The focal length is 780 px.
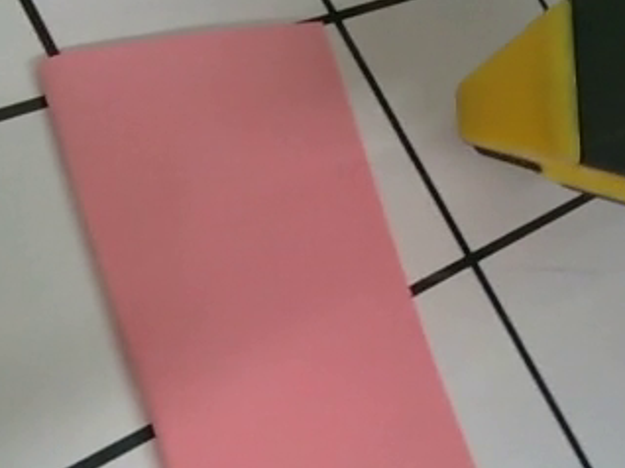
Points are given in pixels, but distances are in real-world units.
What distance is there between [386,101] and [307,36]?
0.117 feet

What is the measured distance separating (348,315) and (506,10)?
15.4cm

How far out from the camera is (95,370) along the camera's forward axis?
0.212 meters

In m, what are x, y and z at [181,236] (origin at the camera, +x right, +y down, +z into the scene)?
(-0.039, 0.001, 0.234)

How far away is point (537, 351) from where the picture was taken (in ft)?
0.882

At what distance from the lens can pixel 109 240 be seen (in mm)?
226

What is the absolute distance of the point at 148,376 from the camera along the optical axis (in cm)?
21.6

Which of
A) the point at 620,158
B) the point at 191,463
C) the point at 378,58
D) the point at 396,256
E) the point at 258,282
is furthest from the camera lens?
the point at 378,58

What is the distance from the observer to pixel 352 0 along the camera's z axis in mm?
290

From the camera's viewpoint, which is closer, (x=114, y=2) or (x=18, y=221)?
(x=18, y=221)

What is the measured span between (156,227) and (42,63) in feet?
0.196

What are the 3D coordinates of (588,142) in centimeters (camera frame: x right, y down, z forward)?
(5.9, -1.9, 16.5)

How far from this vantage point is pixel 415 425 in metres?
0.242

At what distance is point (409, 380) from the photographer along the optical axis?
0.808 feet

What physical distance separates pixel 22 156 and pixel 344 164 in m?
0.102

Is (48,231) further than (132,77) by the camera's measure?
No

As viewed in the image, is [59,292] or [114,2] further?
[114,2]

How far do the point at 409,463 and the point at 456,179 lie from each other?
0.338 feet

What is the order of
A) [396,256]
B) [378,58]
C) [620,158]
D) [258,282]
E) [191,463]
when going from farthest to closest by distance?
[378,58]
[396,256]
[258,282]
[191,463]
[620,158]

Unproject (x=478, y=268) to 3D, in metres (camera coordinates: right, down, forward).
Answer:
(0.058, 0.012, 0.271)

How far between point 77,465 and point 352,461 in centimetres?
7.9

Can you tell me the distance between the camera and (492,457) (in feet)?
0.814

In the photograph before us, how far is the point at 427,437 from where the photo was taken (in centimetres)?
24.2
